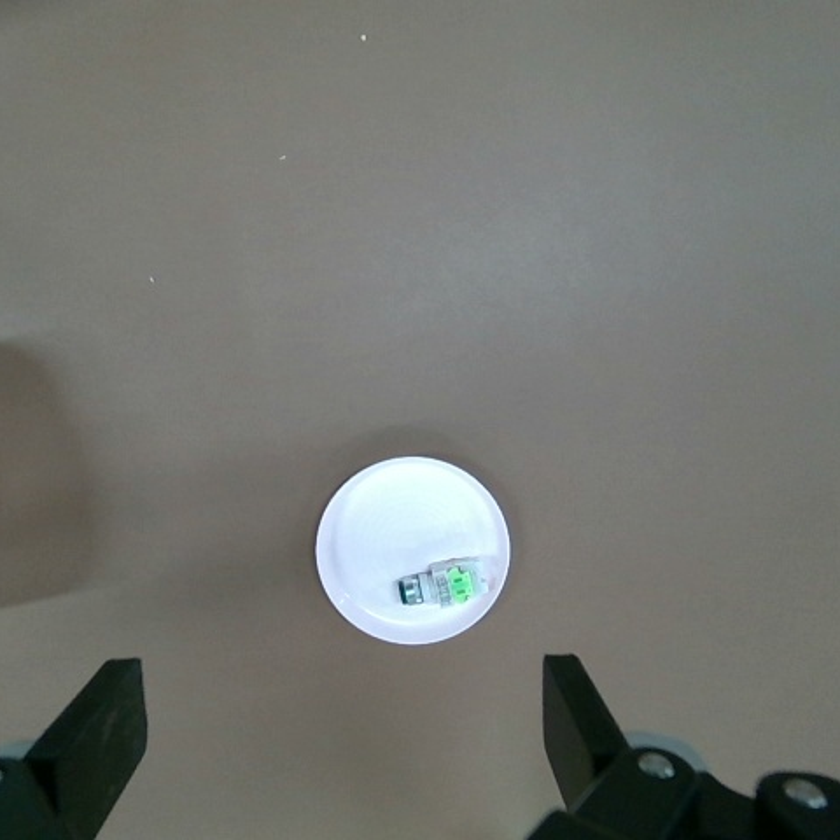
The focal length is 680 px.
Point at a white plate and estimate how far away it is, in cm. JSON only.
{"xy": [406, 515], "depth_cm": 65.2}
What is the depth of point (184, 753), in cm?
69.1
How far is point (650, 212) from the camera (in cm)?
62.0
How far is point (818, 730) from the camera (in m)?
0.675
